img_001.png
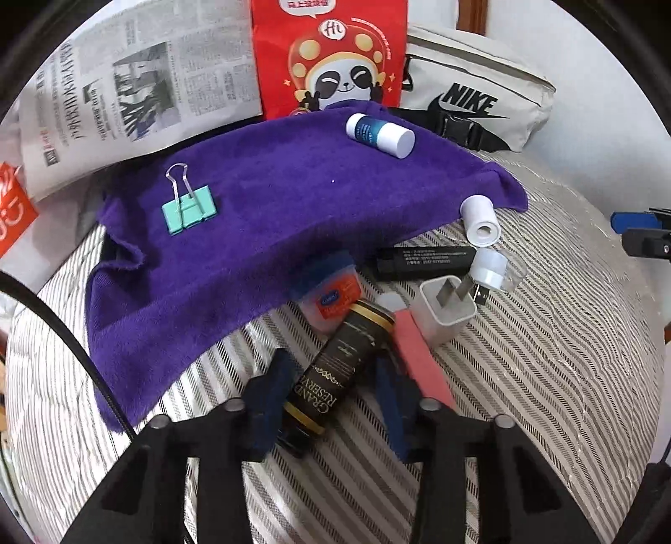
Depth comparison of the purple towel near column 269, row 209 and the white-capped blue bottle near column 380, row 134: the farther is the white-capped blue bottle.
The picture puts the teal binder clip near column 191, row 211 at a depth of 17.6 centimeters.
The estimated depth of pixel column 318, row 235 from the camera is 12.6 centimeters.
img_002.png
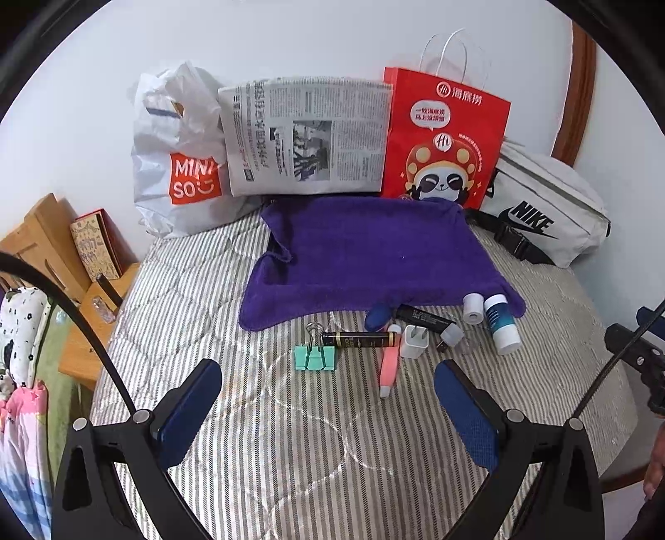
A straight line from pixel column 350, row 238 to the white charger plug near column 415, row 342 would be 20.4 centimeters long.
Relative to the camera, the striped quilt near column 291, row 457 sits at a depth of 19.8 centimeters.
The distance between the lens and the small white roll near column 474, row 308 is 28.3 centimeters.
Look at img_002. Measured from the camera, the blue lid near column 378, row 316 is 26.6 centimeters away.
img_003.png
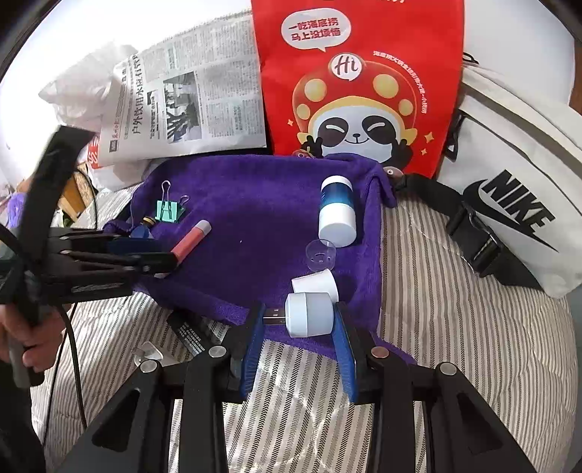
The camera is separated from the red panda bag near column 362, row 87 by 20.7 centimeters.
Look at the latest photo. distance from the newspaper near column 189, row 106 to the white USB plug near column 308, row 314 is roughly 31.5 centimeters
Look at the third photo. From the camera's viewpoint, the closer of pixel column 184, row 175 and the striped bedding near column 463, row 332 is the striped bedding near column 463, row 332.
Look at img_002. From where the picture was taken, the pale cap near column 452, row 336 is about 26.1 centimeters away.
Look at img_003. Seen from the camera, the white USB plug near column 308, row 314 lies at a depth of 10.5 centimeters.
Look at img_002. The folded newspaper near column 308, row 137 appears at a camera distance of 35.1 centimeters.
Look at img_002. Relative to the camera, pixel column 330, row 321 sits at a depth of 30.3 centimeters.
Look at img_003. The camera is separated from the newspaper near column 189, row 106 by 26.8 centimeters.
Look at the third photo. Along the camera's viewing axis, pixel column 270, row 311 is 11.3 centimeters out.
